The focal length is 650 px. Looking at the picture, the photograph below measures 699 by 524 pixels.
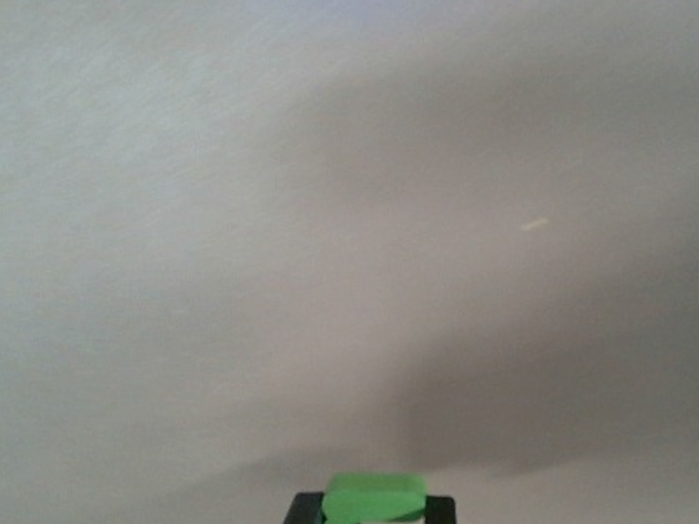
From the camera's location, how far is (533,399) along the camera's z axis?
18.6 cm

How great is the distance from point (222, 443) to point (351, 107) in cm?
10.6

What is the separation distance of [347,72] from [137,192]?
65 mm

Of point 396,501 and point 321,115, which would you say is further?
point 321,115

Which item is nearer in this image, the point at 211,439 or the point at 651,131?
the point at 651,131

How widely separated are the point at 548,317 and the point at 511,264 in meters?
0.019

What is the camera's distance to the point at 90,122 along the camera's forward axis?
17.8 centimetres

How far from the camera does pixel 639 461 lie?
0.188m

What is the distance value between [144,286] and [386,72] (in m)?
0.089

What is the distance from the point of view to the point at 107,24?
0.564 feet

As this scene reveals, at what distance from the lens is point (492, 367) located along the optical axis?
7.27 inches

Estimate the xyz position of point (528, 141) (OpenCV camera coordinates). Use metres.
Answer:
(0.047, -0.032, 0.168)

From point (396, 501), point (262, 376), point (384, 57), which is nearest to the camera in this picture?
point (396, 501)

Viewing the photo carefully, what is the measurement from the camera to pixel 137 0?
6.69 inches

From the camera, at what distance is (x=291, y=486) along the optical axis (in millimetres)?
200

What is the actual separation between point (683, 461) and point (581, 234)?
0.081 m

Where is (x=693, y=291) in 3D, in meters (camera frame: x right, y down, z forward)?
(0.098, 0.008, 0.173)

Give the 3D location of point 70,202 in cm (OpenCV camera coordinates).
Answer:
(-7.5, -1.6, 18.4)

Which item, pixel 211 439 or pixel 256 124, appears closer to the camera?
pixel 256 124

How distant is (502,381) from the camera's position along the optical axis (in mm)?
185

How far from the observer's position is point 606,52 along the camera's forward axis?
16.1 centimetres

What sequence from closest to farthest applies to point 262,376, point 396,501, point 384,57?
point 396,501
point 384,57
point 262,376

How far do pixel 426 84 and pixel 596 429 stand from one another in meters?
0.113
